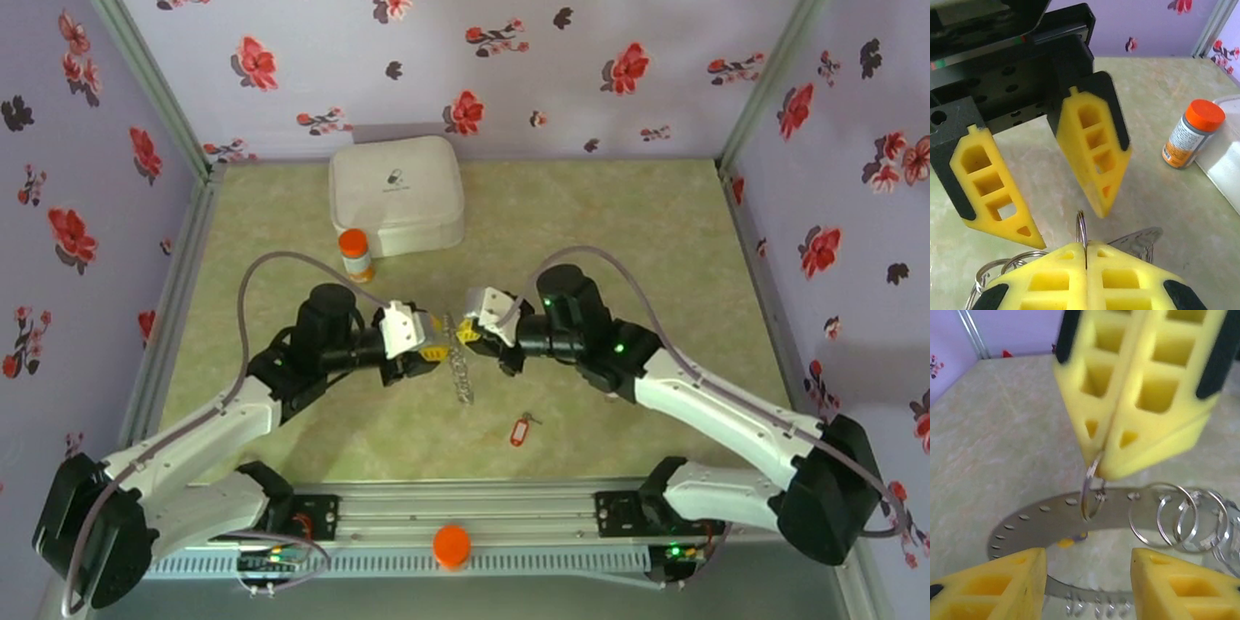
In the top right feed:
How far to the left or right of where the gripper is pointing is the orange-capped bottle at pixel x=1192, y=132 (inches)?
Right 6.2 inches
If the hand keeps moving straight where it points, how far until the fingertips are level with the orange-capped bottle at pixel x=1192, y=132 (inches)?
10.7 inches
